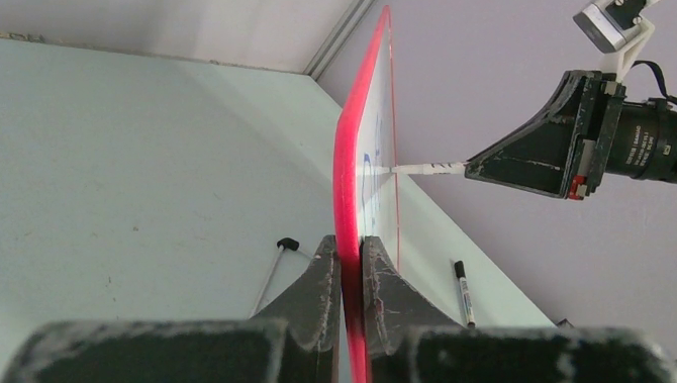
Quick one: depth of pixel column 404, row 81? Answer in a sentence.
Pixel column 404, row 81 has a depth from the camera of 867 millimetres.

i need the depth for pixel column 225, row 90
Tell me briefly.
The depth at pixel column 225, row 90 is 652 millimetres.

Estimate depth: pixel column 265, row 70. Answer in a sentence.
Along the camera's viewing axis, pixel column 265, row 70 is 824 millimetres out.

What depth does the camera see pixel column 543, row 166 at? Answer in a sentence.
The z-distance from the camera to pixel column 543, row 166 is 345 millimetres.

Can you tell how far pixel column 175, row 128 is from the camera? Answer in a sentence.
The distance from the camera to pixel column 175, row 128 is 508 millimetres.

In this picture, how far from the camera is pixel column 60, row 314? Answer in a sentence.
Looking through the camera, pixel column 60, row 314 is about 287 millimetres away.

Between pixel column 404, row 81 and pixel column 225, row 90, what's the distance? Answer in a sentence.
From pixel column 404, row 81 to pixel column 225, row 90 it is 375 millimetres.

